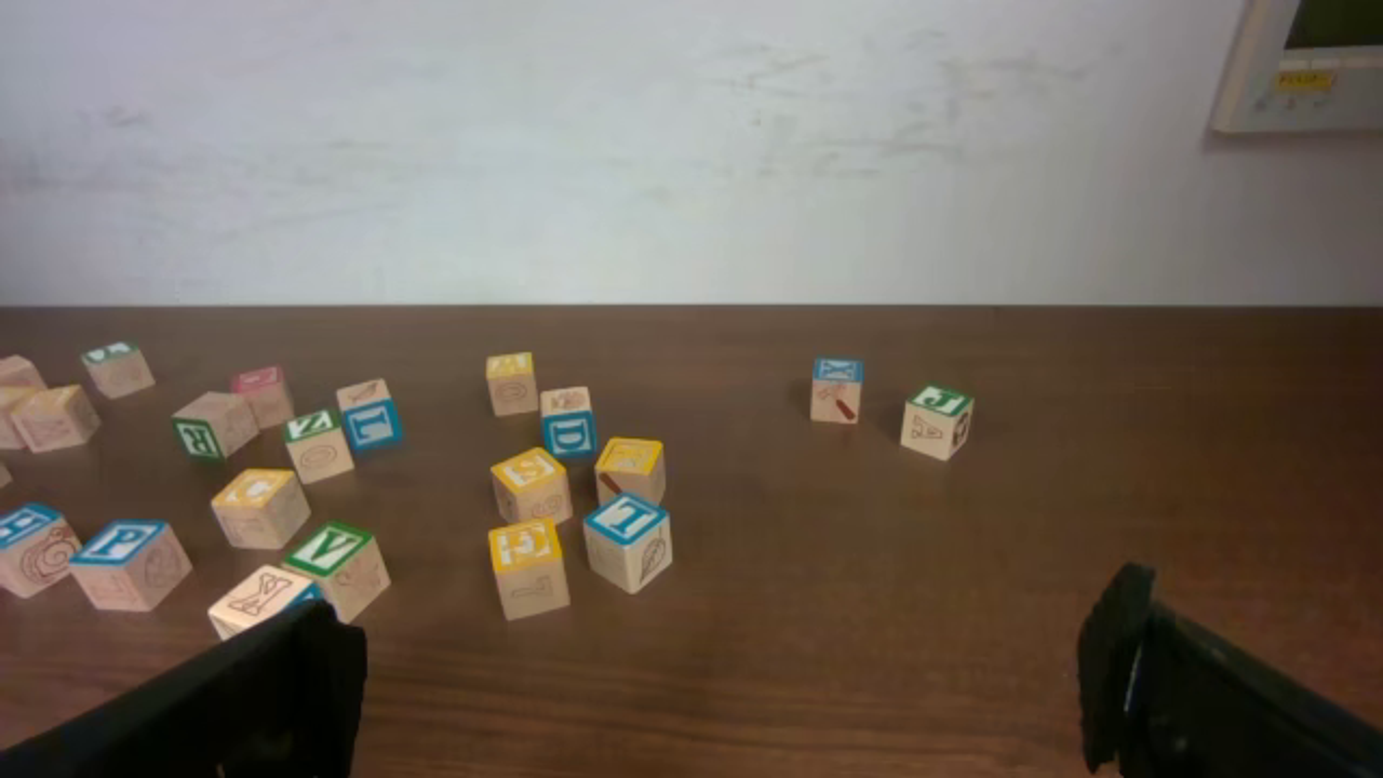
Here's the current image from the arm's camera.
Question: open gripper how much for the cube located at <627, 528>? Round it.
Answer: around 5 centimeters

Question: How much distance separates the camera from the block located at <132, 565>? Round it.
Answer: around 32 centimeters

